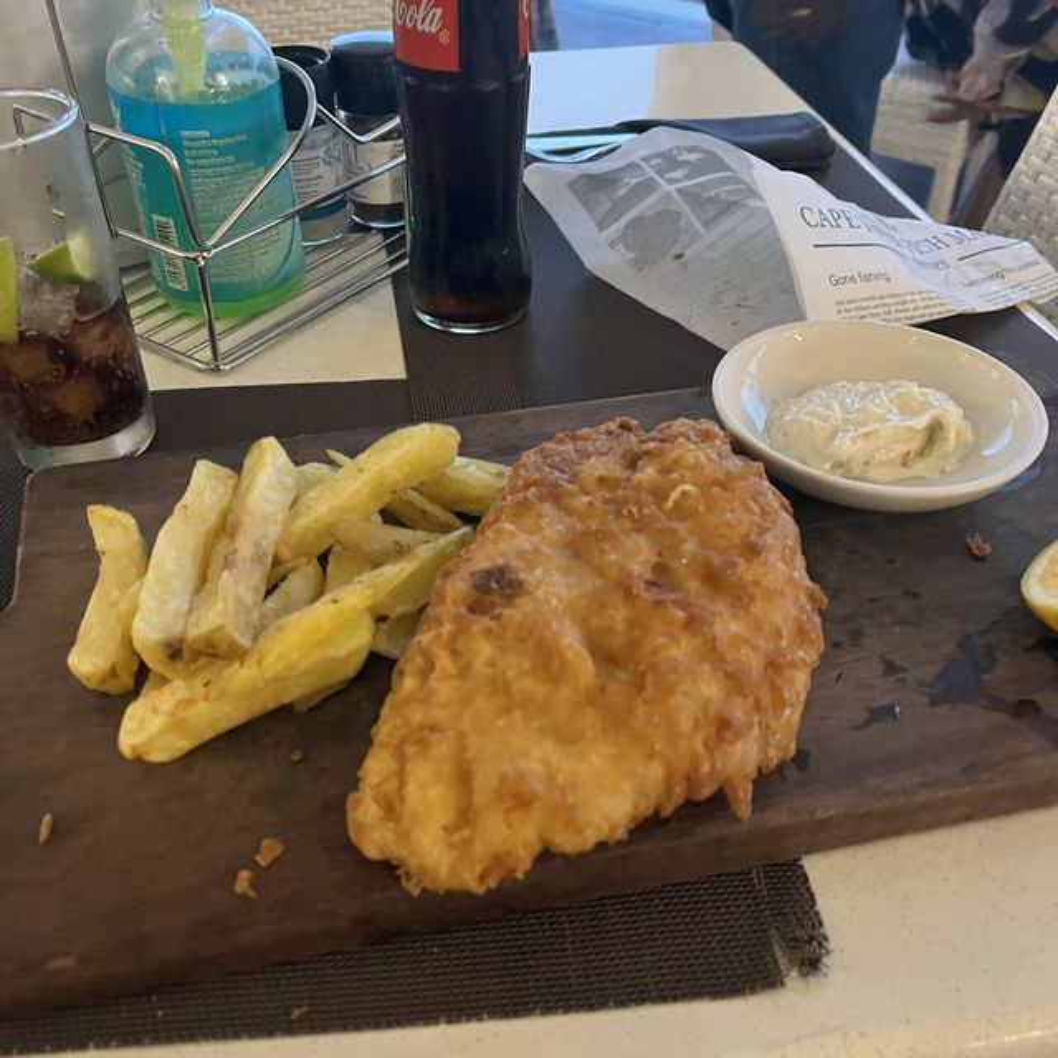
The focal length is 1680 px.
(1) Taking depth into account, what's the distance between the metal condiment caddy seen at (303, 303) and the thick-cut chip seen at (283, 658)?
Solution: 11.6 inches
(2) Taking depth into account, what's the distance between the bottle cap seen at (364, 73) and the salt shaker seen at (314, 144)?
Solution: 1.7 inches
(3) Taking depth into account, what's the distance between the battered fish fillet seen at (594, 660) and the pepper shaker seen at (364, 116)?
Solution: 15.1 inches
